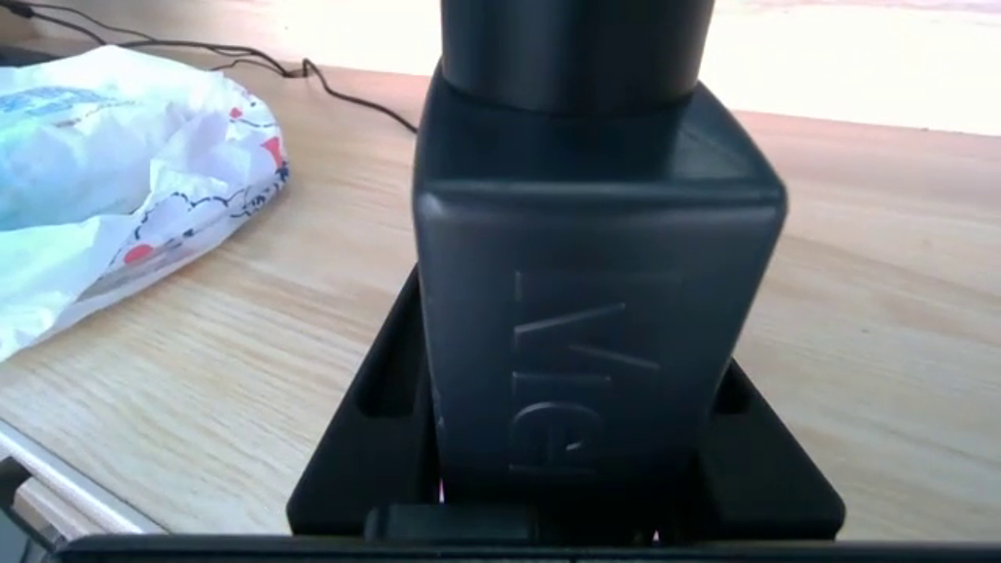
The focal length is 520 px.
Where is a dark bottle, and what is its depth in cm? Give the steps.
Position in the image: (599, 193)
Opposite edges: (418, 251), (771, 251)
Apparent span = 771 - 418 = 353 px
Physical span ≈ 3.6 cm
Depth = focal length * physical span / apparent span = 520 * 3.6 / 353 = 5.3 cm
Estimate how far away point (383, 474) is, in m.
0.070
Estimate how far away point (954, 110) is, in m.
0.423
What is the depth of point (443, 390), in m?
0.066
